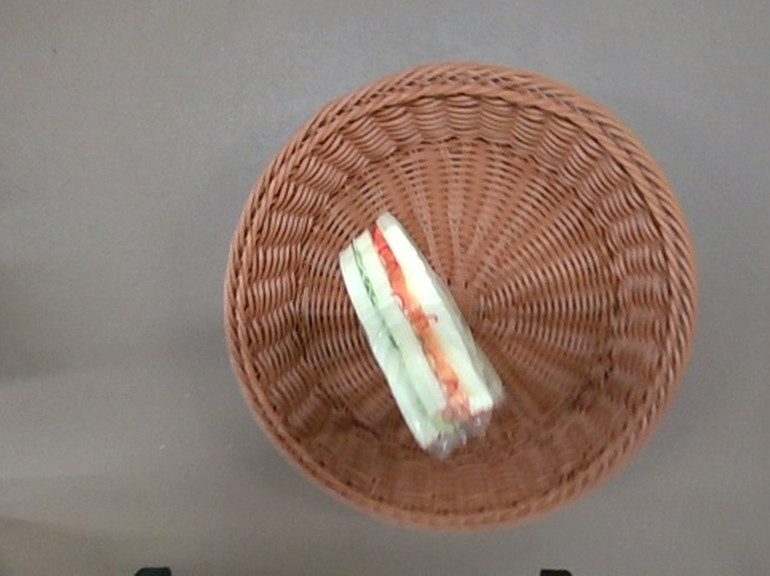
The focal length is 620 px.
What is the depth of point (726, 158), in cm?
40.7
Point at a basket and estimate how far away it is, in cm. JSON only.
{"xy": [532, 200], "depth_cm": 40.3}
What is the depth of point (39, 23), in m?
0.398
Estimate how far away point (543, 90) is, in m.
0.345
